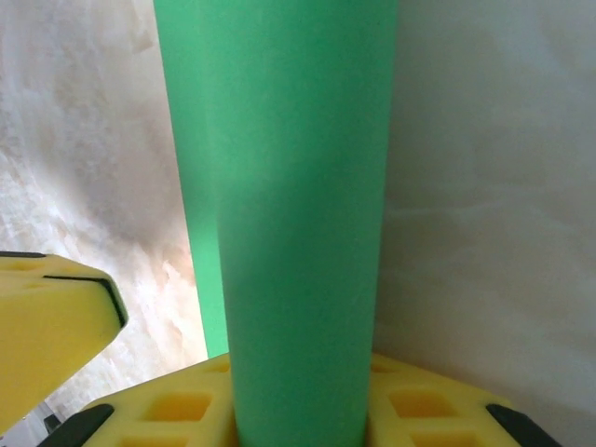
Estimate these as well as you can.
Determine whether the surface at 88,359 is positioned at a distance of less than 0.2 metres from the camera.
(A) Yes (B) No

A

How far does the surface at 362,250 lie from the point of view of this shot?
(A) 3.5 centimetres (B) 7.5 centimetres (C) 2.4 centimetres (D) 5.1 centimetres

D

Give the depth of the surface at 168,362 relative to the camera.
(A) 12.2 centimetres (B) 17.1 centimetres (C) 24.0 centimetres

B

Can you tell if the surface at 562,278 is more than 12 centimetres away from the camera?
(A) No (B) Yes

A

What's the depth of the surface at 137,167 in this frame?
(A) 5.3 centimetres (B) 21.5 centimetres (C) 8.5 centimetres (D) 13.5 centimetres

D

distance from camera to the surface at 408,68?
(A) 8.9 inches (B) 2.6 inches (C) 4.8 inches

B

